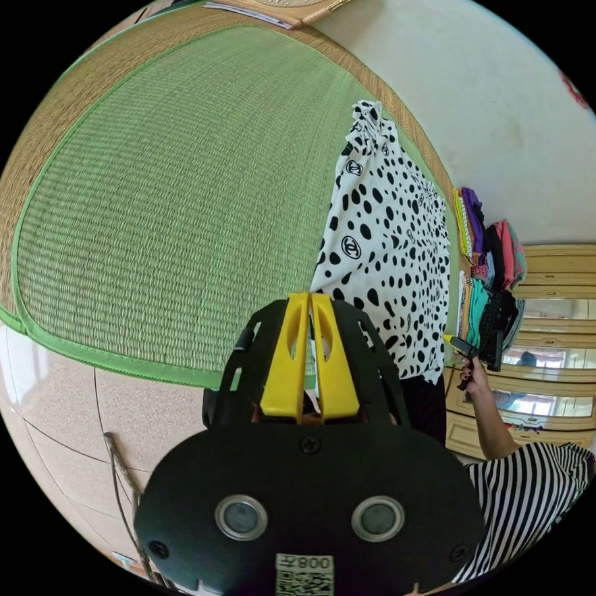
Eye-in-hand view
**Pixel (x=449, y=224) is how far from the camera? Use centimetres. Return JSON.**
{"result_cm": 58.4}

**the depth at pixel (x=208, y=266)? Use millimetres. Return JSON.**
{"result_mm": 164}

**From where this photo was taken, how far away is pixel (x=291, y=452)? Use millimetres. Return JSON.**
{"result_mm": 44}

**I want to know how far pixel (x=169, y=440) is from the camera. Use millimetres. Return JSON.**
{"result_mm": 555}

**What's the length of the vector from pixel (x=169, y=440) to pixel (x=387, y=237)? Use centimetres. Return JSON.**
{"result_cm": 102.7}

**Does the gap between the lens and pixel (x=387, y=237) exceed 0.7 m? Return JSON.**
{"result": false}

